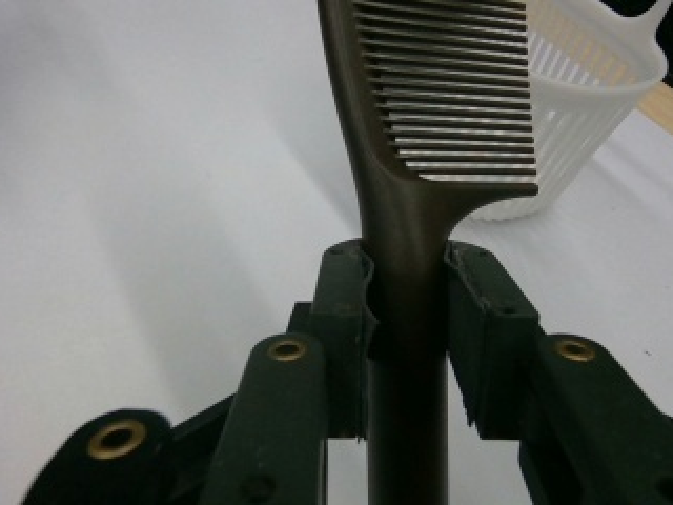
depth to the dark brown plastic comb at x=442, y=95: 9.8 centimeters
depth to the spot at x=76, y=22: 32.2 centimeters
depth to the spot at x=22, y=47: 30.1 centimeters
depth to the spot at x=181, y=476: 6.3 centimeters
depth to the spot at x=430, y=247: 9.4 centimeters
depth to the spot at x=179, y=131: 26.9 centimeters
